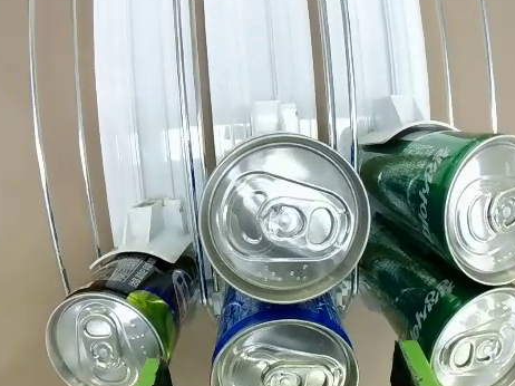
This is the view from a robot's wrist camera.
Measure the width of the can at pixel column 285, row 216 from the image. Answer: 0.050 meters
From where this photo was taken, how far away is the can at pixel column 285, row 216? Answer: 0.117 meters
